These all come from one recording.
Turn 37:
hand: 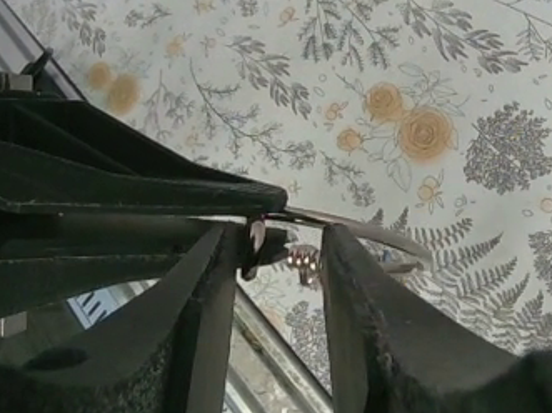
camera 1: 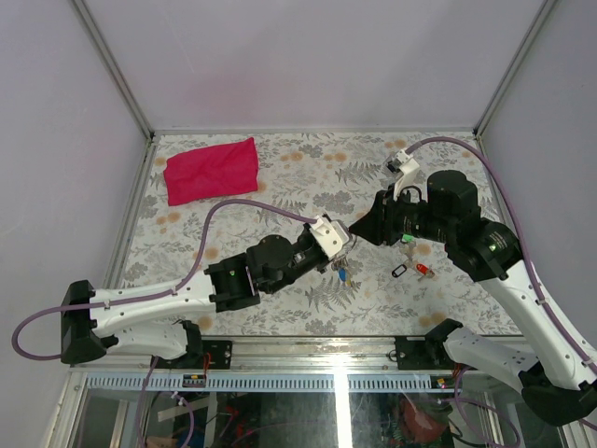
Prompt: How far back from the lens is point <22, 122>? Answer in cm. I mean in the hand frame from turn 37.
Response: About 17.7 cm

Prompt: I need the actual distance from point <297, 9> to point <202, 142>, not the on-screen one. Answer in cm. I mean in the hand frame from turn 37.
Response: About 13.8 cm

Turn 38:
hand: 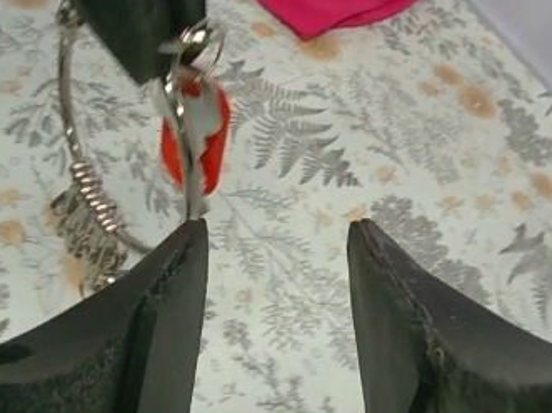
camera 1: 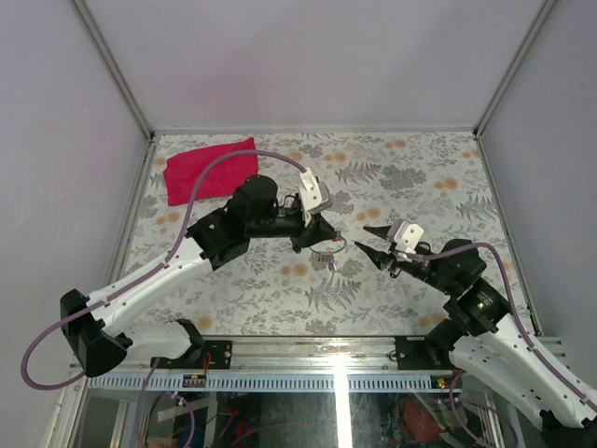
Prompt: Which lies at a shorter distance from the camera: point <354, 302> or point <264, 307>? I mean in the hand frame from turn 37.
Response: Point <354, 302>

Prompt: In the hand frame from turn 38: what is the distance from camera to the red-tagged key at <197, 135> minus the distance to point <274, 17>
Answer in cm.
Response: About -44.9 cm

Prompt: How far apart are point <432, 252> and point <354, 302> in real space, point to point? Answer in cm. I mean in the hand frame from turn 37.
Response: About 36.7 cm

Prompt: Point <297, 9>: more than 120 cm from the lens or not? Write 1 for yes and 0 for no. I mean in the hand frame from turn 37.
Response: 0

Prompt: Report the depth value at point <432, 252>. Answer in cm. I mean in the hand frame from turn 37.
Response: About 45.1 cm

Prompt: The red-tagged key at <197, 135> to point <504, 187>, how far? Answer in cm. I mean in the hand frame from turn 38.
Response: About 47.6 cm

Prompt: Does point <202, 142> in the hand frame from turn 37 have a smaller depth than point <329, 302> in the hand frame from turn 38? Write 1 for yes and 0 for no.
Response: 0

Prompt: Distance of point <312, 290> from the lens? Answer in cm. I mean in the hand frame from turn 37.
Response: About 48.7 cm

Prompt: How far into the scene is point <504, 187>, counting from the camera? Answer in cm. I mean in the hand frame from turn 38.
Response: About 58.9 cm

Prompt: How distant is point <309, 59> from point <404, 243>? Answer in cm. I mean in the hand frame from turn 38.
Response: About 20.0 cm

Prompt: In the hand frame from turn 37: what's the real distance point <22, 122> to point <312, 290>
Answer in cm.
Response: About 33.5 cm

